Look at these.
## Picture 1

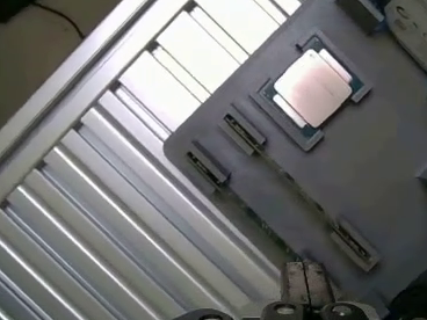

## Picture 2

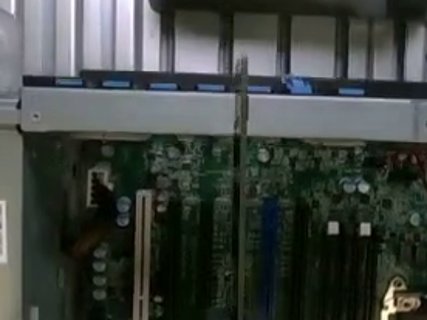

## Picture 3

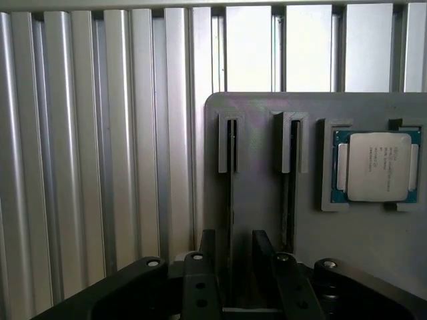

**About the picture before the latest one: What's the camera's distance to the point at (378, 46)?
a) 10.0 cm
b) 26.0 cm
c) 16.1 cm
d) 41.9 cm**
d)

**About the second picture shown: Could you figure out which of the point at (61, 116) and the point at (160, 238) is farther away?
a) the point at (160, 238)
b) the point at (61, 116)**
a)

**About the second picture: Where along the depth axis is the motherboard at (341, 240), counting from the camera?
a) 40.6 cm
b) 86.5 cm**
a)

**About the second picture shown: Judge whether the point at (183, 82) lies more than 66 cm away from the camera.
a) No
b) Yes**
a)

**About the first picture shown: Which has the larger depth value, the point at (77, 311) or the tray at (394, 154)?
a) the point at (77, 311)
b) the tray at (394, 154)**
a)

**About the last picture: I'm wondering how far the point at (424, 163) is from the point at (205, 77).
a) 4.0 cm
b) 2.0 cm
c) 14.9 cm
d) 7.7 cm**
c)

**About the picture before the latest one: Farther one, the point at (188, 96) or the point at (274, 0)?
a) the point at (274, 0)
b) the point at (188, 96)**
a)

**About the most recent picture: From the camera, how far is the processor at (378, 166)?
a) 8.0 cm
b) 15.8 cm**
b)

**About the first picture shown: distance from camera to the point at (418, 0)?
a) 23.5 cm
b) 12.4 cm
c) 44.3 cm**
a)

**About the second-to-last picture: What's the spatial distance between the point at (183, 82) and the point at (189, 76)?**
0.8 cm.

